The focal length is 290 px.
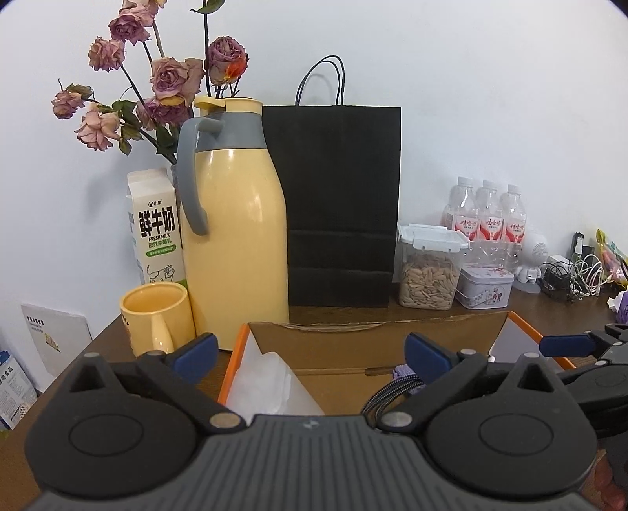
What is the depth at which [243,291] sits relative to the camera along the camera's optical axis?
1.131 feet

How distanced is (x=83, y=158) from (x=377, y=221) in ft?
2.325

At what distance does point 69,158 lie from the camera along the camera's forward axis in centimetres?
53.3

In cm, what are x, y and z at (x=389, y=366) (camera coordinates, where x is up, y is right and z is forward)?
(-12.5, 9.3, 32.8)

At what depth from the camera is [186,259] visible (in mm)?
344

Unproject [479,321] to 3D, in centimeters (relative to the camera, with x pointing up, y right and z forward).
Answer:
(-7.2, 20.7, 31.4)

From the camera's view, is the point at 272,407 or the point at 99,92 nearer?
the point at 272,407

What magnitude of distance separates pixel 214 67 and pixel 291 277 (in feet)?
1.144

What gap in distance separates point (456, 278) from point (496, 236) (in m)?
0.163

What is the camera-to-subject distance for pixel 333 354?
317mm

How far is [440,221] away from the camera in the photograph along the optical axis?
563 mm

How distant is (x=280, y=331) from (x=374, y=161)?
0.939 feet

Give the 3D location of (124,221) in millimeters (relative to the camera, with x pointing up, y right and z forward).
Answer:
(96, -442, 584)

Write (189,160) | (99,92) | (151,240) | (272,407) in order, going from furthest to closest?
(99,92) → (151,240) → (189,160) → (272,407)

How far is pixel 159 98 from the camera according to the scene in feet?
0.996

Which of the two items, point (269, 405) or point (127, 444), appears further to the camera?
point (269, 405)

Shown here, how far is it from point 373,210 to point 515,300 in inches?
14.43

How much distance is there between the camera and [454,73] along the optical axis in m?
0.457

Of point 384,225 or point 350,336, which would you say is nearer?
point 350,336

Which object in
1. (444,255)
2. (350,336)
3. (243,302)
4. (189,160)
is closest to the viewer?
(189,160)

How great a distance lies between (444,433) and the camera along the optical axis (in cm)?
5.0

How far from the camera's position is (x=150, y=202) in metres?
0.391

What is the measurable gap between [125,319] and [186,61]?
1.164 feet
